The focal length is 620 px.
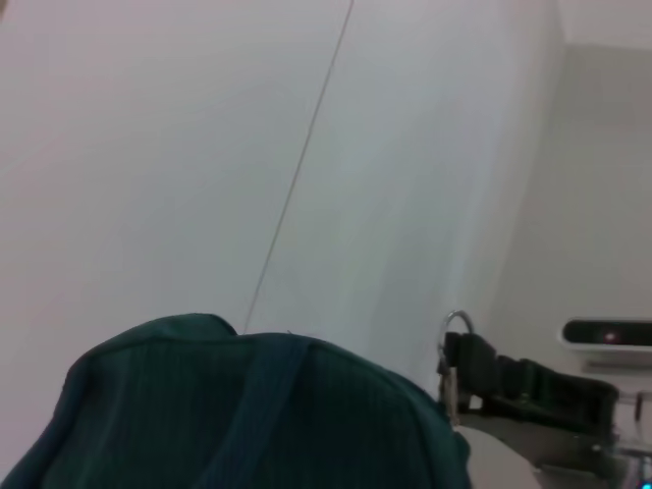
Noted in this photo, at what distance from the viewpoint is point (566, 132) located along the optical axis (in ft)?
5.076

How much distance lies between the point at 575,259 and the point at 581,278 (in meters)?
0.048

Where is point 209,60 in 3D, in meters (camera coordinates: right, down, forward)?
(-0.095, -0.162, 0.541)

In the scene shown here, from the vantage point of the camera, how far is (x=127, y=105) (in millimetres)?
481

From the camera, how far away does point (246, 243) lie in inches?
25.27

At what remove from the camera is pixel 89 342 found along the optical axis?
19.71 inches

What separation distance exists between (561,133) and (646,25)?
29.8 cm

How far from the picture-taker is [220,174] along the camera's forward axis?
1.918 feet

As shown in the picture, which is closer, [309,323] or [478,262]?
[309,323]

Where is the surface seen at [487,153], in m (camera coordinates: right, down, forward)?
(0.328, -0.183, 1.218)

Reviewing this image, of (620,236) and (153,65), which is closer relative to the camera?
(153,65)

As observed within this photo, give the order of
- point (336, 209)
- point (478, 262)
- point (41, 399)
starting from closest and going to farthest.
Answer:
1. point (41, 399)
2. point (336, 209)
3. point (478, 262)

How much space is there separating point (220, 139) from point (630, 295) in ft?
3.914

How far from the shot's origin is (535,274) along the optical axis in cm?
151.8

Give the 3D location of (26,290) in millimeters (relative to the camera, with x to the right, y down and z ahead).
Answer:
(-207, 31, 444)

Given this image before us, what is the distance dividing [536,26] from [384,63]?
638 millimetres

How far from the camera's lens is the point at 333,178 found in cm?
76.1

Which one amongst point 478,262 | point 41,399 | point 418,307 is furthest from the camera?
point 478,262

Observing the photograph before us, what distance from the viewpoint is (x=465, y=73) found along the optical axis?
1.033 m

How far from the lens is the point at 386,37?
788 mm

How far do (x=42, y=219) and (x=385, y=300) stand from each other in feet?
2.045

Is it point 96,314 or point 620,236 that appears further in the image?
point 620,236

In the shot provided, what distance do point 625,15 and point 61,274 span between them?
1435mm
